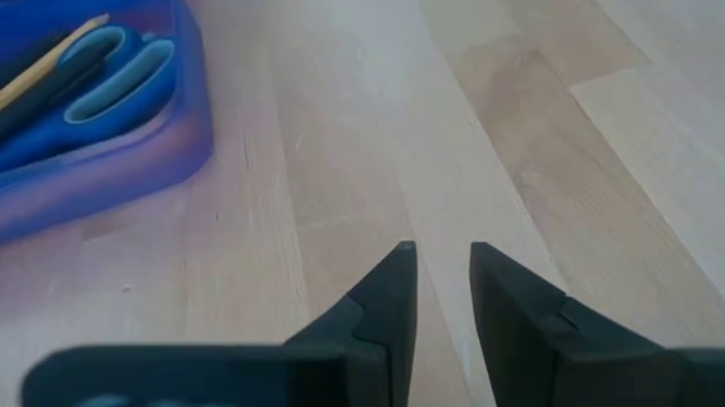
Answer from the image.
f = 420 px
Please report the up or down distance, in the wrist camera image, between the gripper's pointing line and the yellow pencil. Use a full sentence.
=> Relative to where the jaws point in the wrist view, the yellow pencil is 4.3 cm up.
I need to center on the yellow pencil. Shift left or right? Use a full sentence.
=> Relative to my fingers, the yellow pencil is on my left.
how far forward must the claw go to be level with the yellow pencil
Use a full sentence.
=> Looking down the gripper's axis, the fingertips are behind the yellow pencil by 11.7 cm.
